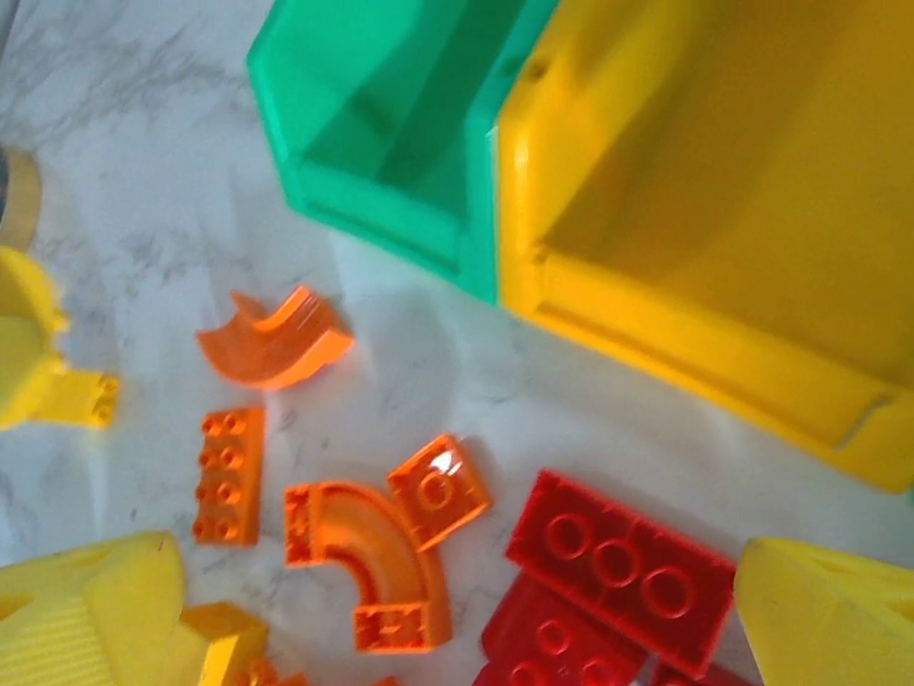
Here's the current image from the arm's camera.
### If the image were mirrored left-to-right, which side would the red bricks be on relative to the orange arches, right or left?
Left.

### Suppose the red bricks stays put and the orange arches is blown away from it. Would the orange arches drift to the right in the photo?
No.

